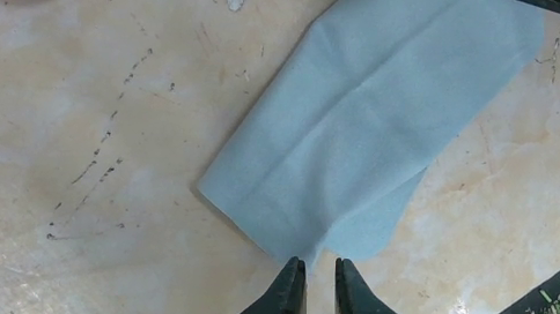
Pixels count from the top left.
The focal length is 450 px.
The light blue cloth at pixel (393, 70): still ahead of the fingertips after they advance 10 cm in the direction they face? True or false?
false
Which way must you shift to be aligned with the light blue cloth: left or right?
right
